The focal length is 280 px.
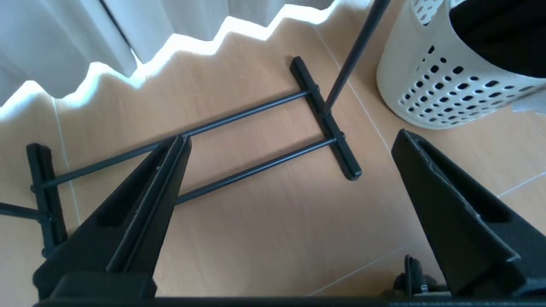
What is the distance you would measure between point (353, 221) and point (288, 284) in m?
0.23

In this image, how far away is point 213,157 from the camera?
0.77 m

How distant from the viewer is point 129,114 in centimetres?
80.3

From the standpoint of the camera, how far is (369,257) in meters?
0.71

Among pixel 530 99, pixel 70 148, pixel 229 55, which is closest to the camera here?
pixel 530 99

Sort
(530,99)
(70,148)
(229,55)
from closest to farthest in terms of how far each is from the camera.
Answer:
(530,99) < (70,148) < (229,55)

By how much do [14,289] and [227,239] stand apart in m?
0.50

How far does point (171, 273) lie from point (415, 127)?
778mm

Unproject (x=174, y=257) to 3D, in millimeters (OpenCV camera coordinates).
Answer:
(-237, 258, 687)

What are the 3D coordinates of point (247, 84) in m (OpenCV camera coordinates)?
(-0.070, -0.208, 0.858)

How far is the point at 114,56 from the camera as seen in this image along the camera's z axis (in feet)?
2.42

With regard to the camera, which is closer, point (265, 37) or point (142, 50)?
point (142, 50)

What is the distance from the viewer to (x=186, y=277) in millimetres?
673

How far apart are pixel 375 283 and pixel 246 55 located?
74.8 centimetres

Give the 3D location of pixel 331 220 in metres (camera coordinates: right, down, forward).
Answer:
(0.159, 0.177, 0.731)

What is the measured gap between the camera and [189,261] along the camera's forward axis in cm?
68.6

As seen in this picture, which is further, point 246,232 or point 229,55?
point 229,55

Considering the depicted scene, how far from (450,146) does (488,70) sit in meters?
0.34

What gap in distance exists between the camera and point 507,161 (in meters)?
0.81

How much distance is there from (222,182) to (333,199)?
11.82 inches

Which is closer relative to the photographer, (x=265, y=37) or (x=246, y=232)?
(x=246, y=232)

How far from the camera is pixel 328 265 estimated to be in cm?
69.5

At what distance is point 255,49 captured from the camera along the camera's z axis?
906 mm
